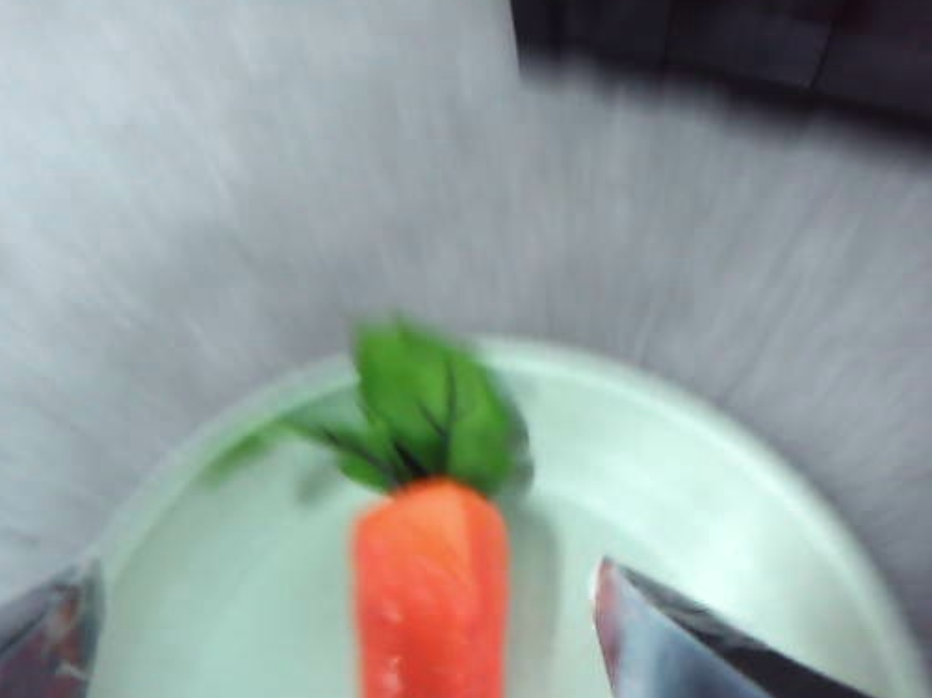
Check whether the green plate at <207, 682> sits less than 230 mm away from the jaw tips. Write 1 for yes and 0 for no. 1
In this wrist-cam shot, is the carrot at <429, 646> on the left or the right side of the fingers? Right
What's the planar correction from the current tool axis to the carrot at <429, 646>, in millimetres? 17 mm right / 40 mm down
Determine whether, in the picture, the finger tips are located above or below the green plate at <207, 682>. Above
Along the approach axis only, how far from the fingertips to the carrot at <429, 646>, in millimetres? 37 mm
